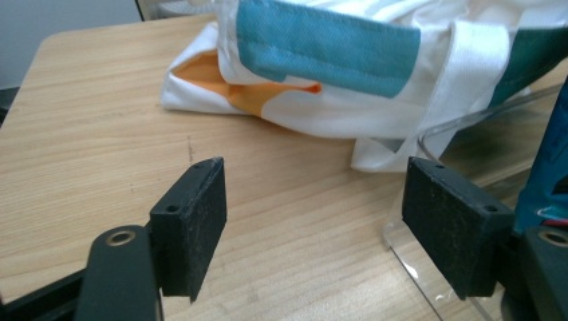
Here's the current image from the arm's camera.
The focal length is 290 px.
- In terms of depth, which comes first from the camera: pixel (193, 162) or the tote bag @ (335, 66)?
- It looks like the tote bag @ (335, 66) is nearer.
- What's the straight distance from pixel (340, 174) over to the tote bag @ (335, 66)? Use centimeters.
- About 9.2 centimeters apart.
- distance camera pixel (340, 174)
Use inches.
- About 8.4 inches.
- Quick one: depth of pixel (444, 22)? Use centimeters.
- 31.3 centimeters, roughly.
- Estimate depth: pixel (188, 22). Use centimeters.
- 40.0 centimeters from the camera.
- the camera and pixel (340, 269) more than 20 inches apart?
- no
